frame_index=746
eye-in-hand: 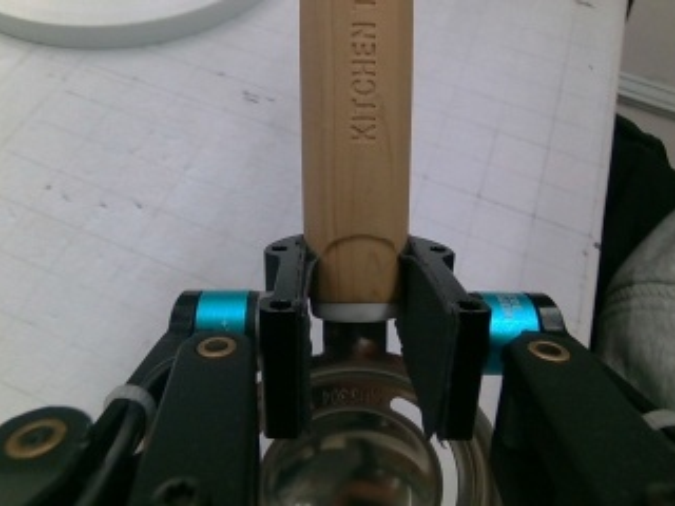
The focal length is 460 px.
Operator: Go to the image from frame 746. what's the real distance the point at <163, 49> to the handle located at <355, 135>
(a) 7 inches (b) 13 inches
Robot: a
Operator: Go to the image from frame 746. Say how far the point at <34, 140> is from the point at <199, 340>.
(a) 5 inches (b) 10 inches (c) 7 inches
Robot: c
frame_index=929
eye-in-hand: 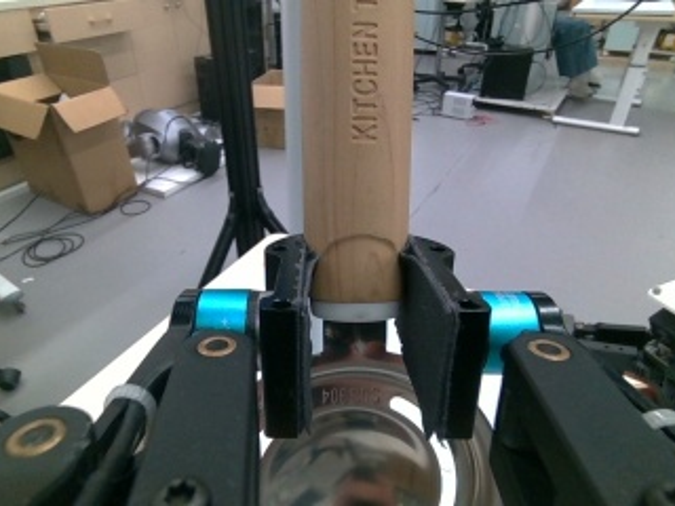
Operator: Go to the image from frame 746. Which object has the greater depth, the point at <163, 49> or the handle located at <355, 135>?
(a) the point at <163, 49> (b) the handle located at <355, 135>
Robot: a
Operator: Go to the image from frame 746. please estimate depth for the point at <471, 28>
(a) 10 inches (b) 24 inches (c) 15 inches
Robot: a
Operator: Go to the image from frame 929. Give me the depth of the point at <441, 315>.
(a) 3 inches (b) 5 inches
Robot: a
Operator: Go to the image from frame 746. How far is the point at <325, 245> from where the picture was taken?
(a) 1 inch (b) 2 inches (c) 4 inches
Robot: c
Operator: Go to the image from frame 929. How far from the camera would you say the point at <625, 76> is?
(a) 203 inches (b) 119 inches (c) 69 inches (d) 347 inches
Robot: b
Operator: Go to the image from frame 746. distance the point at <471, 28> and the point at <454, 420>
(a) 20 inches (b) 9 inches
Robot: b
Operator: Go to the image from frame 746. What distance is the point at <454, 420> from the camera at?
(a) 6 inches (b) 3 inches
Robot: b
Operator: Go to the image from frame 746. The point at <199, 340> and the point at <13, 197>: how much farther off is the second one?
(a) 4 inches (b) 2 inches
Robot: a
